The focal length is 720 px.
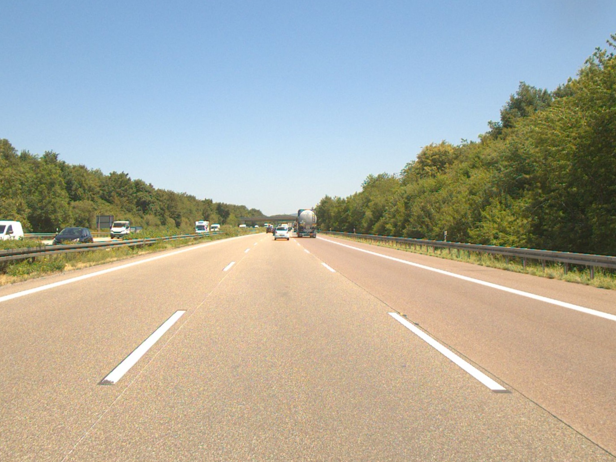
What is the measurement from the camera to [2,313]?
12.2 m

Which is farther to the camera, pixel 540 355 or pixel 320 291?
pixel 320 291

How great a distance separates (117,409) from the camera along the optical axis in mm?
5951

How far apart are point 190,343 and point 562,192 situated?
24994 millimetres

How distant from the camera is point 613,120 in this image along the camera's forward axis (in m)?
31.2

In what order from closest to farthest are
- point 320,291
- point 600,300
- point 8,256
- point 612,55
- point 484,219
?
point 600,300, point 320,291, point 8,256, point 612,55, point 484,219

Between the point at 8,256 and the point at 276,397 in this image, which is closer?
the point at 276,397

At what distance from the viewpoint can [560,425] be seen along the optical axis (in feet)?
18.7

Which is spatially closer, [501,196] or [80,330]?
[80,330]

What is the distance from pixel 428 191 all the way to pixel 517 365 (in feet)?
227

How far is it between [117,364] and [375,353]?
303cm

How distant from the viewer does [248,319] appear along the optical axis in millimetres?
11855

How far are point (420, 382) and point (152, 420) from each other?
2756 millimetres

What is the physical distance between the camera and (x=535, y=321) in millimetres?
12023

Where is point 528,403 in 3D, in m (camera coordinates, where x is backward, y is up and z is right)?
(-6.30, -1.42, 1.90)

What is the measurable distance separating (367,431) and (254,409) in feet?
3.41

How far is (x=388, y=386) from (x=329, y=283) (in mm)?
12367

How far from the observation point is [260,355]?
8.47m

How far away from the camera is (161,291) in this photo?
16638mm

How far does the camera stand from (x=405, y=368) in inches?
308

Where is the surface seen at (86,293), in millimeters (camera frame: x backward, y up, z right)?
(-15940, -1333, -4922)

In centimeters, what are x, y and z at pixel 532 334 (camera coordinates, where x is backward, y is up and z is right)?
(-1041, -141, 319)

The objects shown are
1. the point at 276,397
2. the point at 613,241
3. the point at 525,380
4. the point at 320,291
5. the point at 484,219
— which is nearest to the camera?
the point at 276,397
